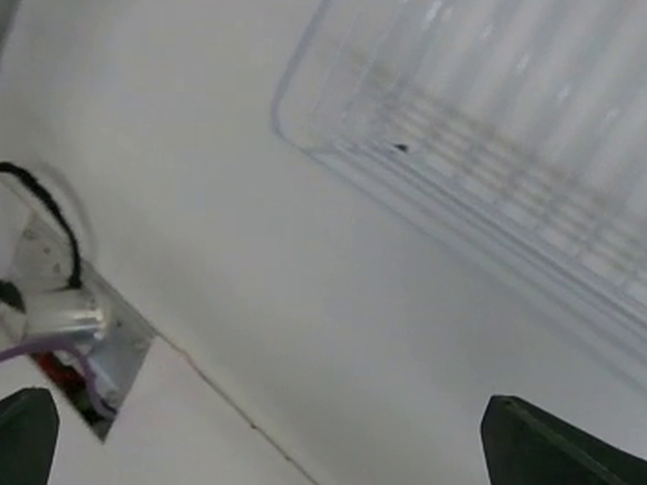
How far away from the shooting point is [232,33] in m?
0.580

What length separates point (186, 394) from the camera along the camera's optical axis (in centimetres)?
59.6

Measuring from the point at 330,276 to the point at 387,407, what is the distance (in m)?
0.103

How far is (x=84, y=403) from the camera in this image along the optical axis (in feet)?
2.168

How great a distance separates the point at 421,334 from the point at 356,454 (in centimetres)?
10.4

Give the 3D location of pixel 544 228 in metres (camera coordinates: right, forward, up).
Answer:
(0.135, 0.454, 0.008)

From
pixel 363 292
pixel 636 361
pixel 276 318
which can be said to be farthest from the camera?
pixel 276 318

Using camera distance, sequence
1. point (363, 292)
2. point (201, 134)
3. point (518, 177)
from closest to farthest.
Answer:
point (518, 177) → point (363, 292) → point (201, 134)

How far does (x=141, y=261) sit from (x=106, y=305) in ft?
0.189

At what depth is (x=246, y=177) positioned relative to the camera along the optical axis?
1.873 feet

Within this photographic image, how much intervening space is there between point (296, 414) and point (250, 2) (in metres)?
0.320

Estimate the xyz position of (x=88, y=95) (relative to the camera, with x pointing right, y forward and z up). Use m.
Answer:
(-0.219, 0.668, 0.136)

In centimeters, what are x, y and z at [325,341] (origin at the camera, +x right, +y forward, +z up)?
(0.1, 53.0, -7.4)

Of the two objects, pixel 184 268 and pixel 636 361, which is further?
pixel 184 268

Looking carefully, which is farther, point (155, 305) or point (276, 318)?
point (155, 305)

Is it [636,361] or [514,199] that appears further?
[514,199]

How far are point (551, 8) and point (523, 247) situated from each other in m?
0.145

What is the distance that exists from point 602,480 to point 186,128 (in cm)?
54.5

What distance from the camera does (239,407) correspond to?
1.868 ft

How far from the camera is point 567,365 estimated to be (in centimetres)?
44.3

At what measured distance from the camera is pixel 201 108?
596mm

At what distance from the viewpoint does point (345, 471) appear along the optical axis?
519 millimetres

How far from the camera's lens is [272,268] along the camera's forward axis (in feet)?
1.825
